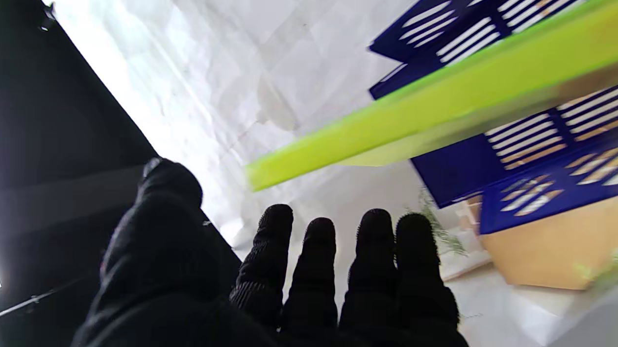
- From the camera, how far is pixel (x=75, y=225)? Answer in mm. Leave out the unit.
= 1971
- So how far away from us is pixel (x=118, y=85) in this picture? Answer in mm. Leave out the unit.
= 839
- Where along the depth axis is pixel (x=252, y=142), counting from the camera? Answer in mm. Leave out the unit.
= 688
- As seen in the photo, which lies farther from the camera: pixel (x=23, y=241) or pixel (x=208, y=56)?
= pixel (x=23, y=241)
